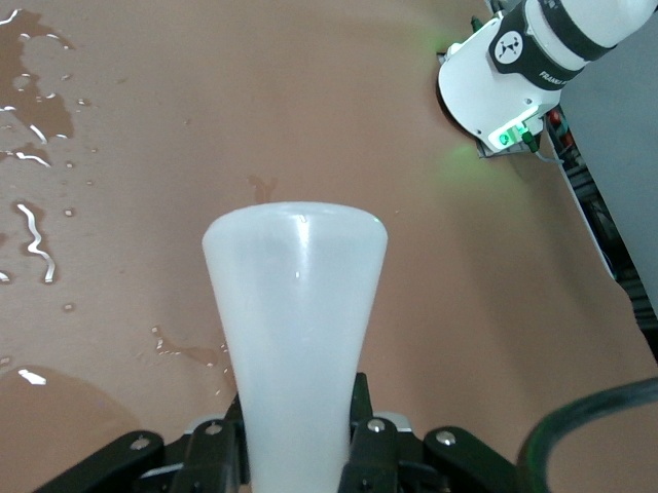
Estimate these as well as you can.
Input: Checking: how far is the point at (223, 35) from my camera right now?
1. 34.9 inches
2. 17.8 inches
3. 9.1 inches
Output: 2
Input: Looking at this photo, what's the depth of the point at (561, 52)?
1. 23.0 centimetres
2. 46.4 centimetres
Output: 2
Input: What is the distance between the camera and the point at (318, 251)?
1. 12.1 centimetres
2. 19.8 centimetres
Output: 1
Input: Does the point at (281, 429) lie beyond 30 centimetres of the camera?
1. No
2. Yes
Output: 1
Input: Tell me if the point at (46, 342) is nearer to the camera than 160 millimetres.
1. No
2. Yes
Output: 1
